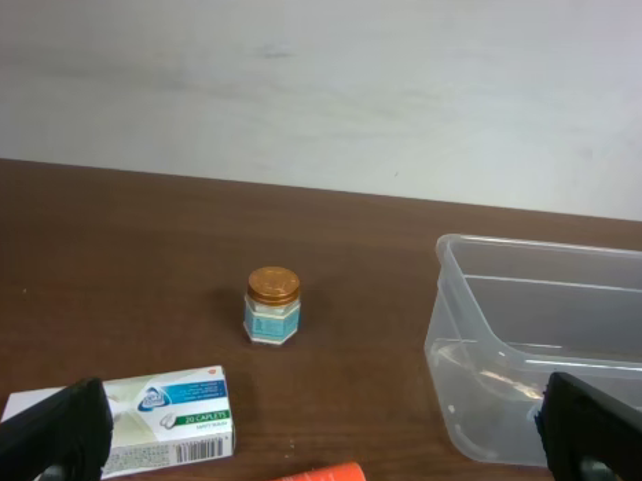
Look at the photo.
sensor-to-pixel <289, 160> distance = 62 centimetres
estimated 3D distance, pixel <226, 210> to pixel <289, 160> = 13 centimetres
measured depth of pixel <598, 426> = 7 centimetres
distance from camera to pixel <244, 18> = 53 centimetres
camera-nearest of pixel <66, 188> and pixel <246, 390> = Pixel <246, 390>
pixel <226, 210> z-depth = 55 centimetres
